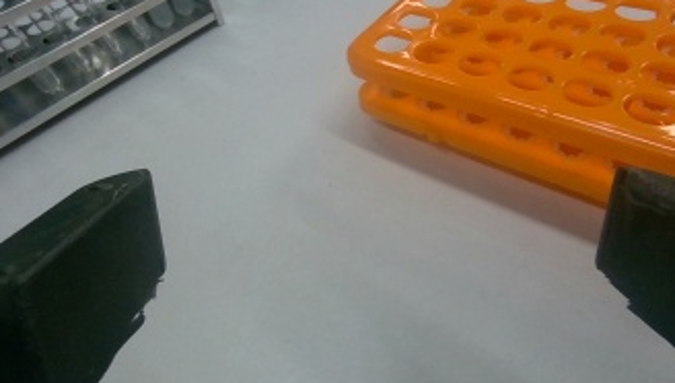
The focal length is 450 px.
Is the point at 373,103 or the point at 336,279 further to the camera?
the point at 373,103

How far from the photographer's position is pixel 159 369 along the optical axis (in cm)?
17.7

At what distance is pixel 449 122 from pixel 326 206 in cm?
7.1

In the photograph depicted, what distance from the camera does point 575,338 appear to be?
0.157m

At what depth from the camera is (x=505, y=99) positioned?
17.7 cm

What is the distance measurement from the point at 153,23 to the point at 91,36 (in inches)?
1.87

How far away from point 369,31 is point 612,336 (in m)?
0.169

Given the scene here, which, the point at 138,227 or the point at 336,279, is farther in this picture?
the point at 336,279

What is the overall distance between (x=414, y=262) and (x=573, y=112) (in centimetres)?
8.5

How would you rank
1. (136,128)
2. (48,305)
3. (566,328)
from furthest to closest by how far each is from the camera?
(136,128) → (566,328) → (48,305)

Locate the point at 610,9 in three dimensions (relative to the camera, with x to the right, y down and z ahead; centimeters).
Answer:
(12.8, -8.5, 20.4)

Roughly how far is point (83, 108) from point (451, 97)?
0.251 metres

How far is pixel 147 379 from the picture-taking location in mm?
175

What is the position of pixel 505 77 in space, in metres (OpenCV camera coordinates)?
(0.070, -0.048, 0.184)

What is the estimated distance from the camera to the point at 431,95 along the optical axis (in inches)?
7.86

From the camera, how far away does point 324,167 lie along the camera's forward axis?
235mm

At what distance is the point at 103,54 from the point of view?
30.7 cm

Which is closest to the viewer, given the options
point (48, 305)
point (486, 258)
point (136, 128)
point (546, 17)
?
point (48, 305)

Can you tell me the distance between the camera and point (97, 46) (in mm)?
303

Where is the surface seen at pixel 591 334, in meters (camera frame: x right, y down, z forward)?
(0.091, 0.051, 0.157)

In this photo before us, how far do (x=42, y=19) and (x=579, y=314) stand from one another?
0.333m

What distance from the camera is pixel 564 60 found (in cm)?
18.4

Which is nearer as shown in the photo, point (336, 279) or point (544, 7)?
point (336, 279)
